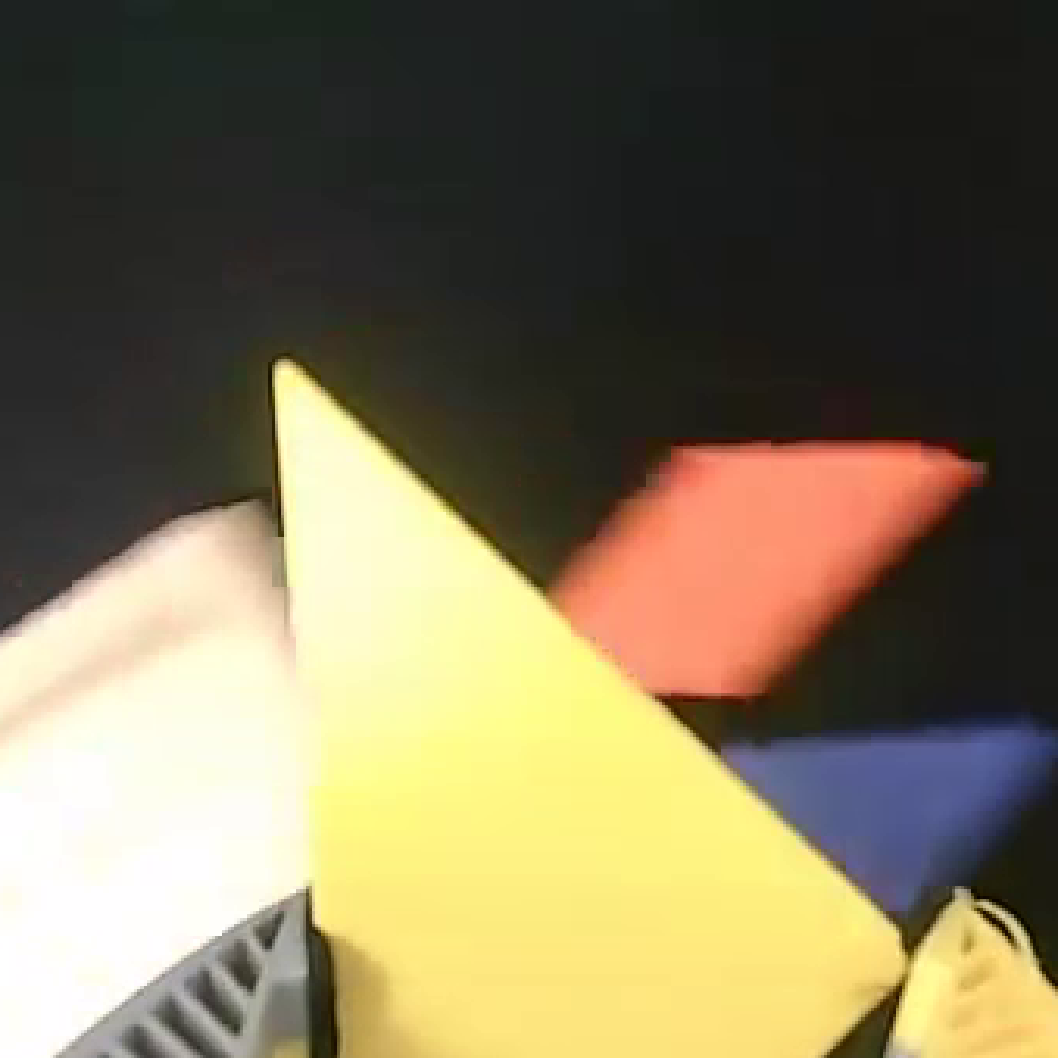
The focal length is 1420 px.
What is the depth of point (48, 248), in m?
0.20
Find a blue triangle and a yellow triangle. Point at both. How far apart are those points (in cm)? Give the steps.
Blue triangle: pixel (903, 806), depth ≈ 20.2 cm
Yellow triangle: pixel (600, 956), depth ≈ 12.2 cm
Offset in the image plane ≈ 5.3 cm
Depth offset = 20.2 - 12.2 = 8.0 cm
Total distance = sqrt(offset in the image plane^2 + depth offset^2) = sqrt(5.3^2 + 8.0^2) = 9.6 cm
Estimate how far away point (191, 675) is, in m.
0.20
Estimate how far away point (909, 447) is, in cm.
20.3
